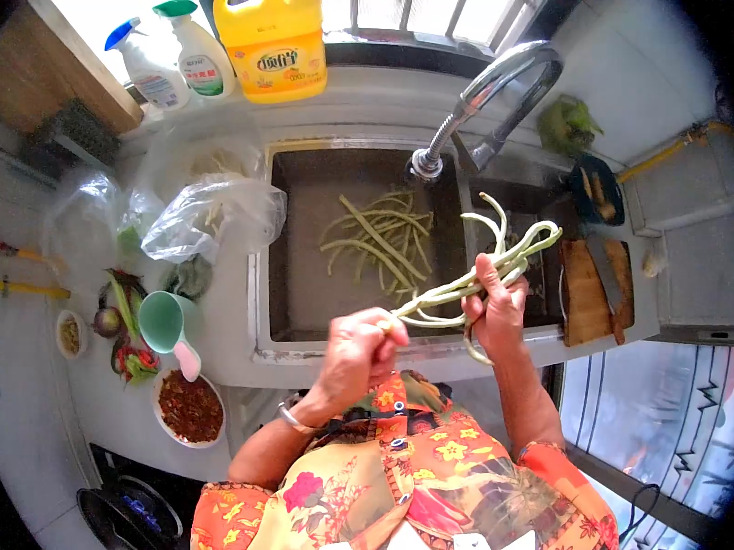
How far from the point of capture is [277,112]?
492 millimetres

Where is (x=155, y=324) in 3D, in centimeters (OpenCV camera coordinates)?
(-33.5, 7.6, 35.5)

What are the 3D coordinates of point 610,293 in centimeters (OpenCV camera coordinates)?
(59.4, 3.5, 49.9)

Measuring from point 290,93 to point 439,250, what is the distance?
466 mm

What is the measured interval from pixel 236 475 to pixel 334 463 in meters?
0.149

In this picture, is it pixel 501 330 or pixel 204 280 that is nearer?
pixel 501 330

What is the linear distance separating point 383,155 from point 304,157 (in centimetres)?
19.1

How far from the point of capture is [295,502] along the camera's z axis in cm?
17.3

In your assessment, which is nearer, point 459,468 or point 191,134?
point 459,468

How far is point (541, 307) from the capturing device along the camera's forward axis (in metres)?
0.670

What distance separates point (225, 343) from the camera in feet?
1.517

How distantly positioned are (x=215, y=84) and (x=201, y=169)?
0.173 meters

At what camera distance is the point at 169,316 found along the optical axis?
35.7cm

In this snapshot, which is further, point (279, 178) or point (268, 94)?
point (279, 178)

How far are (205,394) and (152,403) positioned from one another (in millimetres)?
138

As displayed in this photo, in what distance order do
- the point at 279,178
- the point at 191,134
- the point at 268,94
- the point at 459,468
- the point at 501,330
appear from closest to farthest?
the point at 459,468 < the point at 501,330 < the point at 268,94 < the point at 191,134 < the point at 279,178

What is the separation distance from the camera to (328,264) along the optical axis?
630 mm

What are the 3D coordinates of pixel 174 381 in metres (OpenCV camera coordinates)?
(-0.366, 0.201, 0.421)

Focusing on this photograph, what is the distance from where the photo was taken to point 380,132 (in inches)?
21.05

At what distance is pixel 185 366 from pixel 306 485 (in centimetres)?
25.9

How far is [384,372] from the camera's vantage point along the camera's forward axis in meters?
0.266

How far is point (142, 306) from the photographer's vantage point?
358 millimetres

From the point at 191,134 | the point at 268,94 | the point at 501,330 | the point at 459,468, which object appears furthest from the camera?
the point at 191,134
